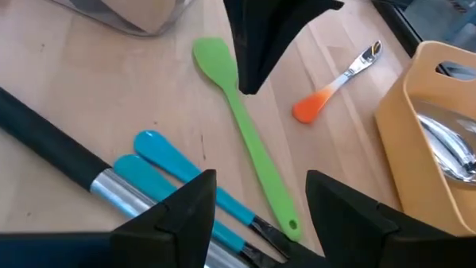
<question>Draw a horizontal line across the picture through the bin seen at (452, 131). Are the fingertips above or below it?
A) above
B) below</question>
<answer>B) below</answer>
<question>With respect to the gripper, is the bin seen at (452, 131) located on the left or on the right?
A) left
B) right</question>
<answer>B) right</answer>
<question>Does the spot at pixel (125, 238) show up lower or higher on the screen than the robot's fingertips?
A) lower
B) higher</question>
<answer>A) lower</answer>
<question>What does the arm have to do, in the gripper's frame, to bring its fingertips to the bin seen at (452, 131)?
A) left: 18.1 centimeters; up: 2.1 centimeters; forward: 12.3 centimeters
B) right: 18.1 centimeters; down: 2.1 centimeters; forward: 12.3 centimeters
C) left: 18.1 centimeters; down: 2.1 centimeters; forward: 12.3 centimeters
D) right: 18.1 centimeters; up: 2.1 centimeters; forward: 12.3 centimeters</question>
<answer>B) right: 18.1 centimeters; down: 2.1 centimeters; forward: 12.3 centimeters</answer>
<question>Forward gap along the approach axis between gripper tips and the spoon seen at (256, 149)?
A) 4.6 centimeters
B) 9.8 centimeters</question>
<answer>B) 9.8 centimeters</answer>
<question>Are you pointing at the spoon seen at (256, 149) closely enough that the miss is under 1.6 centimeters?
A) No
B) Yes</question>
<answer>A) No</answer>
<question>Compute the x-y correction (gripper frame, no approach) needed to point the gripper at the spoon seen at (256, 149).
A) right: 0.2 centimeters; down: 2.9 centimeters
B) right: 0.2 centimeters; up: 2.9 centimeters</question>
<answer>A) right: 0.2 centimeters; down: 2.9 centimeters</answer>
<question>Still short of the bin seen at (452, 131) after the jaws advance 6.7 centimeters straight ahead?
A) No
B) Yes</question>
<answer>B) Yes</answer>
